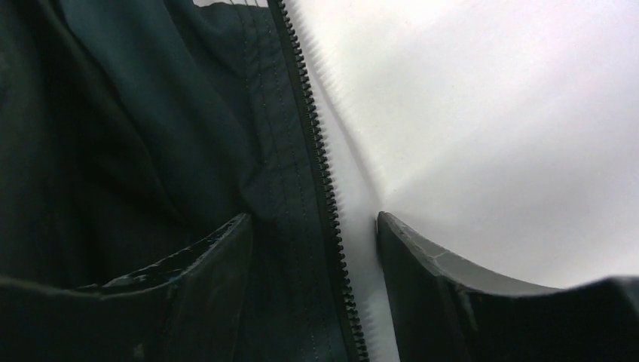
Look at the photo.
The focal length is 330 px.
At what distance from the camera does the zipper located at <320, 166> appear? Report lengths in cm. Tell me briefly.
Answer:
The z-distance from the camera to the zipper located at <320, 166> is 15.1 cm.
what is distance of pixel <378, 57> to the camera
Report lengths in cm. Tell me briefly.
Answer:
The camera sees pixel <378, 57> at a depth of 15.7 cm.
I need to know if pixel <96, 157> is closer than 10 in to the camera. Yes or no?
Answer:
Yes.
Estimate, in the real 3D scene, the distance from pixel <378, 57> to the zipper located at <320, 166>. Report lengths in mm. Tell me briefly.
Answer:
The vector from pixel <378, 57> to the zipper located at <320, 166> has a length of 60 mm.
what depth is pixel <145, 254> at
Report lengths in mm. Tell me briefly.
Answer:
The camera sees pixel <145, 254> at a depth of 156 mm.
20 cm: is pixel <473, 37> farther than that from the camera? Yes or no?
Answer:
No.
